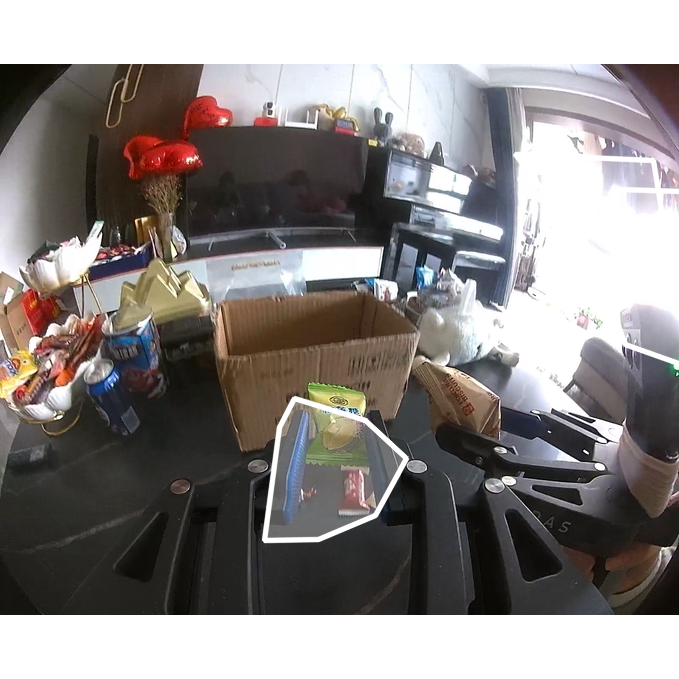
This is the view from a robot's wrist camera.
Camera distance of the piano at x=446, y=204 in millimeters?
1784 mm
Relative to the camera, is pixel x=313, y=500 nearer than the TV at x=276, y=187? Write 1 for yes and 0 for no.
1
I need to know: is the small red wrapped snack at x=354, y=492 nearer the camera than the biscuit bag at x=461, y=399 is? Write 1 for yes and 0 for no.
0
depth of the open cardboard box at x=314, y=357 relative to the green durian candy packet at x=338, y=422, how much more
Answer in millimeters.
144 mm
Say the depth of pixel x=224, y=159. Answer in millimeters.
1122 mm
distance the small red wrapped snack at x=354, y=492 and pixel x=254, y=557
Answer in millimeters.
257 mm
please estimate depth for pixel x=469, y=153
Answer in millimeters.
1736 mm
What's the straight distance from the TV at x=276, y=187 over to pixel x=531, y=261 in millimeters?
3341 mm
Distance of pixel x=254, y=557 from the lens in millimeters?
44 mm
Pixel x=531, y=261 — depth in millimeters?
2696 mm
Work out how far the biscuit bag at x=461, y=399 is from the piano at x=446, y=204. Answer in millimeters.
2235 mm
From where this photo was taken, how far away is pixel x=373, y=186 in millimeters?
1573 mm
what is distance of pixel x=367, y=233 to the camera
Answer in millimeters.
1774 mm
